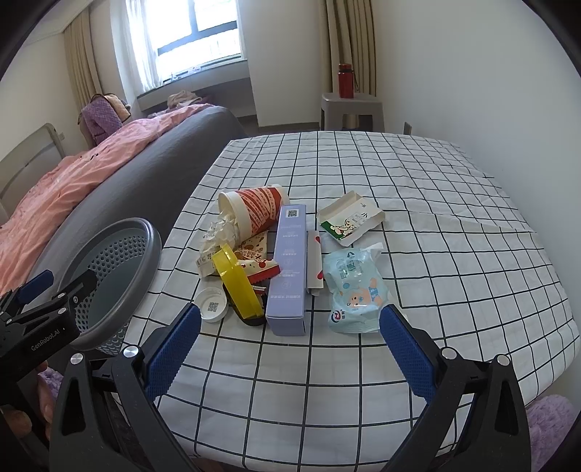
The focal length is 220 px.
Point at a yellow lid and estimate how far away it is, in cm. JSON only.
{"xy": [235, 283], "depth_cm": 17.5}
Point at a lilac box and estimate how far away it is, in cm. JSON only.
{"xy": [288, 269], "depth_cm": 20.8}
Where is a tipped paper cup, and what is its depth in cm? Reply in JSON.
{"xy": [253, 210], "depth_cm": 26.3}
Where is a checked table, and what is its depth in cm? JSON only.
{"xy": [453, 224], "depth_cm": 27.9}
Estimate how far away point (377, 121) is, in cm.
89.8
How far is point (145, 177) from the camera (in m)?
0.539
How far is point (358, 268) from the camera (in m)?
0.210
